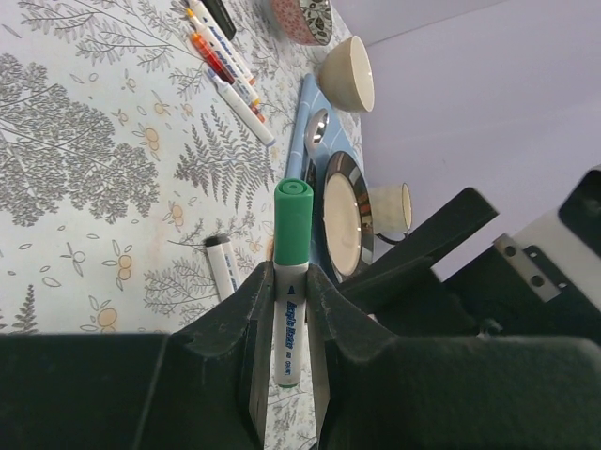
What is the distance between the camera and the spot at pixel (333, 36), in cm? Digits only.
66.8

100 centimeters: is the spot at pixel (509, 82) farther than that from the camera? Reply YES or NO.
NO.

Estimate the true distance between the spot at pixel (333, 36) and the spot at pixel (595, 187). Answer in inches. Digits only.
23.5

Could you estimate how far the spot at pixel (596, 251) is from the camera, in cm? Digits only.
18.3

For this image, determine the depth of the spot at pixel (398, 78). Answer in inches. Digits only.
31.2

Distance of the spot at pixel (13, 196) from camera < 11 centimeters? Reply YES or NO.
NO.

